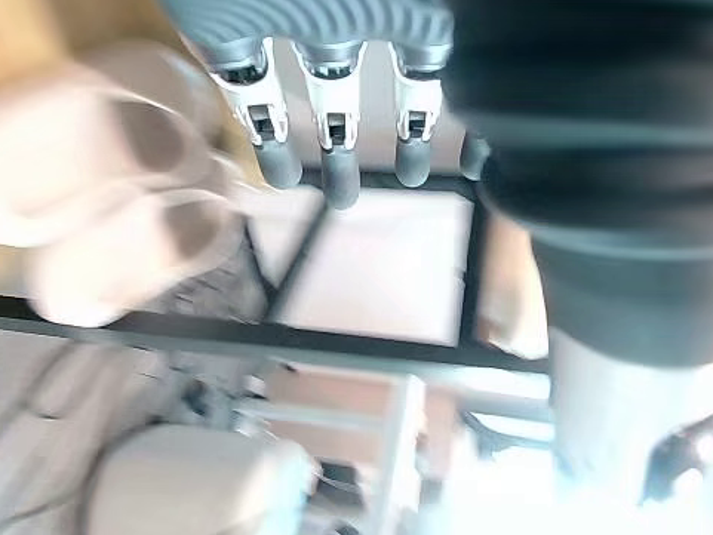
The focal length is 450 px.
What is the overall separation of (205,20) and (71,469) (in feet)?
3.636

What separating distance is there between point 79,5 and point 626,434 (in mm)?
405

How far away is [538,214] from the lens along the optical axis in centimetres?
6.8

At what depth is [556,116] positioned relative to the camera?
0.176 feet

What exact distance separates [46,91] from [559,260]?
314mm

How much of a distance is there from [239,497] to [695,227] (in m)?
1.018

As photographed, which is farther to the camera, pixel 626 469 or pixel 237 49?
pixel 626 469

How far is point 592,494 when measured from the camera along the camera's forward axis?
0.175 metres

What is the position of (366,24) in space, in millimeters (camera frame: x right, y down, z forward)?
(2, -38, 69)

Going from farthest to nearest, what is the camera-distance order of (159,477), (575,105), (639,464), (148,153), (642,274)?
(159,477)
(148,153)
(639,464)
(642,274)
(575,105)

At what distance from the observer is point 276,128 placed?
0.148 m

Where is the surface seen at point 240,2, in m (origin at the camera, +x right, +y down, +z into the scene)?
(-0.017, -0.039, 0.065)

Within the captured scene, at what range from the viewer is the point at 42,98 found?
274 millimetres

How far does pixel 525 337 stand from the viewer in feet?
0.979

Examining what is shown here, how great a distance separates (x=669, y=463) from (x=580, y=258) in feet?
0.420

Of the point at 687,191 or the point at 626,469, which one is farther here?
the point at 626,469

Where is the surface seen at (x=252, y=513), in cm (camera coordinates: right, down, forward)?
(-20.6, 49.1, 91.5)

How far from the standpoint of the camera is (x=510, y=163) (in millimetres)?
68

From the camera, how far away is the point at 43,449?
0.853 meters

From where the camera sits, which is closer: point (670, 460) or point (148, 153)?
point (670, 460)

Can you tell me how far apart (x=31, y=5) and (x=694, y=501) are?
1.505 feet

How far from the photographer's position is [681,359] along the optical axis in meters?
0.112

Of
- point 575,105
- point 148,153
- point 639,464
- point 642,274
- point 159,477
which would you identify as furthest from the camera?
point 159,477
